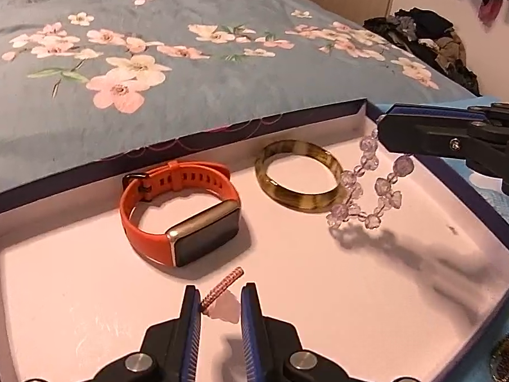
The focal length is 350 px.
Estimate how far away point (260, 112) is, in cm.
42.0
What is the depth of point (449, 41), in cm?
121.8
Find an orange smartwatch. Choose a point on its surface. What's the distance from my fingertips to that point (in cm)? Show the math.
Where the fingertips would meet: pixel (217, 297), depth ~ 13.1 cm
Orange smartwatch: pixel (206, 231), depth ~ 17.1 cm
Ahead = object depth - fingertip depth = 17.1 - 13.1 = 4.0 cm
Right of the fingertips ~ -0.5 cm
Down from the fingertips ~ -2.3 cm
Straight-line distance = sqrt(ahead**2 + right**2 + down**2) = sqrt(4.0**2 + (-0.5)**2 + (-2.3)**2) = 4.6 cm
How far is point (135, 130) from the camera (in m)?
0.372
